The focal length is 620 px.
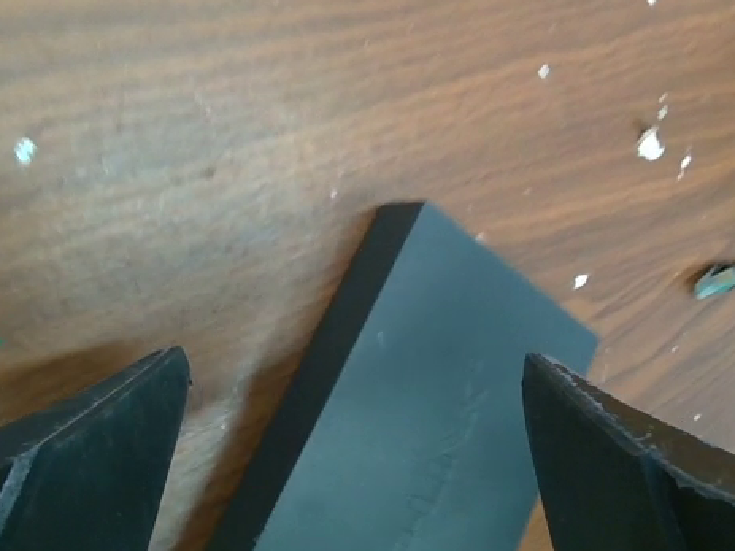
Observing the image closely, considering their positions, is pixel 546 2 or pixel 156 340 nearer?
pixel 156 340

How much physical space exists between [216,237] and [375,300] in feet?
0.166

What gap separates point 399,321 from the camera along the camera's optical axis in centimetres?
18.8

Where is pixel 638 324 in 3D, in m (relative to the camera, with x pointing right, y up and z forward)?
(0.129, -0.023, 0.290)

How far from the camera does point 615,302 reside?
0.920ft

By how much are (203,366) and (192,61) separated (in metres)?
0.089

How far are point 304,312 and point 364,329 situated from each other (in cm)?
2.7

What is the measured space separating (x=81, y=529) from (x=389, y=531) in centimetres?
11.2

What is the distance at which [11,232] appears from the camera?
15.7 centimetres

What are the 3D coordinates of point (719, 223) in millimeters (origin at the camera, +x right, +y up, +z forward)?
(189, 28, 323)

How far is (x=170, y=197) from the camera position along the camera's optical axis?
0.580 ft

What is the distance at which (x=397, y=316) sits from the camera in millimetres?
188

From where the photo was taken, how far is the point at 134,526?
4.70 inches

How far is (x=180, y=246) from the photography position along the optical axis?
0.586ft

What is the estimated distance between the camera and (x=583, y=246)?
0.267 m

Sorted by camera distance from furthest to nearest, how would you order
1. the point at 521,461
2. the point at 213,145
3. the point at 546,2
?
the point at 546,2, the point at 521,461, the point at 213,145

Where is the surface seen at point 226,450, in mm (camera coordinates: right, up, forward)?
(-43, -53, 189)

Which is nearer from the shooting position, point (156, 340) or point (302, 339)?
point (156, 340)

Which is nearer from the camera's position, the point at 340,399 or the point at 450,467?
the point at 340,399

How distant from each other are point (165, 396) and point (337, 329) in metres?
0.068

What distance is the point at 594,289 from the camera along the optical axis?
27.3 centimetres

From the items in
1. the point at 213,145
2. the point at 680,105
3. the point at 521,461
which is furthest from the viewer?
the point at 680,105
